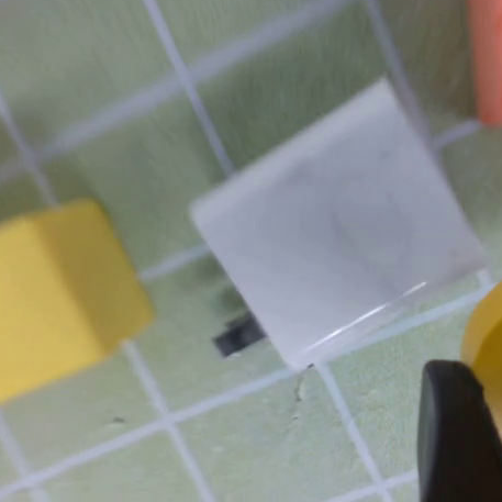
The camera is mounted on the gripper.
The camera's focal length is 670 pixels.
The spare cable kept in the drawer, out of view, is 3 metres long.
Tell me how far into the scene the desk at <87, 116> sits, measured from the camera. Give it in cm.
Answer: ~17.4 cm
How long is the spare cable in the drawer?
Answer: 3 metres
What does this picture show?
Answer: A close, slightly blurry view of a white square-faced object and a yellow block on a green surface with pale grid lines, with other items partly visible at the right edge.
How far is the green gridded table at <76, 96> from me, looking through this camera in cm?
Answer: ~17.3 cm
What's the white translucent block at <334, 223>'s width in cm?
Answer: ~5.0 cm
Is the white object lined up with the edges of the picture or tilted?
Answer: It is tilted at an angle to the picture's edges.
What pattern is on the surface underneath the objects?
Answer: A grid of pale lines
